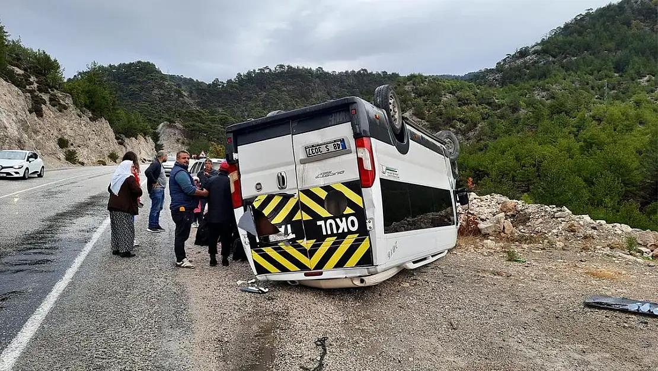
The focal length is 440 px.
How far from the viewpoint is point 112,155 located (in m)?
51.3

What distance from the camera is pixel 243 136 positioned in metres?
5.65

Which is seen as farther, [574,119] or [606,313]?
[574,119]

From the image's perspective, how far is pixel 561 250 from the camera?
10.1 m

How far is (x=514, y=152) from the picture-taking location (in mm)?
39188

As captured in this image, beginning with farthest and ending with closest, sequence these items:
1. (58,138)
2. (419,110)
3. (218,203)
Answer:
(419,110) → (58,138) → (218,203)

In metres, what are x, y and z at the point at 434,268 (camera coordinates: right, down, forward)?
(1.85, 1.44, 7.61)

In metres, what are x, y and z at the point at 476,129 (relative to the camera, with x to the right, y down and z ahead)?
(22.04, -8.39, 64.94)

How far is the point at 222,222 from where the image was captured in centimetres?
669

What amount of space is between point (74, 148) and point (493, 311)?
4767 centimetres

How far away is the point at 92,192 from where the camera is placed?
16188 millimetres

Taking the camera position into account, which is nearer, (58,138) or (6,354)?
(6,354)

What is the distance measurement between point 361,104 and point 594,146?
1566 inches

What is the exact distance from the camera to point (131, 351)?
392 cm

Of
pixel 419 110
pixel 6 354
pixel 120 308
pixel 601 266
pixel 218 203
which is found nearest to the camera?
pixel 6 354

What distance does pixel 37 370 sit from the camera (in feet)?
11.4

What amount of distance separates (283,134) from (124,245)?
3.81 m

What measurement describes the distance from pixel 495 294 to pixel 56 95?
164 feet

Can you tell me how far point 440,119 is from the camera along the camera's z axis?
2707 inches

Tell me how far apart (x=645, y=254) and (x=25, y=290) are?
11.7 m

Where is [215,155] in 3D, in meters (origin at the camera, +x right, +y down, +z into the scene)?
(-15.47, -4.12, 59.41)

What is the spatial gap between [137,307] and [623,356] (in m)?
5.09

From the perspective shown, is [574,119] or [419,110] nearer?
[574,119]
